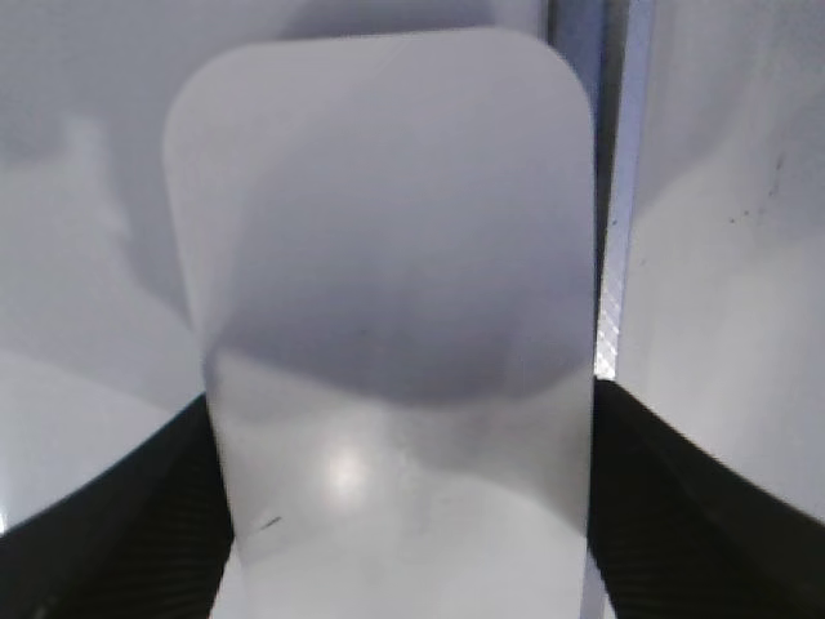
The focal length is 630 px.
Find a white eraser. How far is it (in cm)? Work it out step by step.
Location: (387, 259)
Endpoints: (192, 323), (593, 323)
Apparent size = 593 − 192 = 401 px
Physical size ≈ 6.0 cm
Depth = focal length × physical size / apparent size = 630 × 6.0 / 401 = 9.4 cm
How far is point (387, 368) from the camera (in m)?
0.097
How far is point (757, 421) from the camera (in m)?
0.162
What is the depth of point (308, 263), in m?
0.092
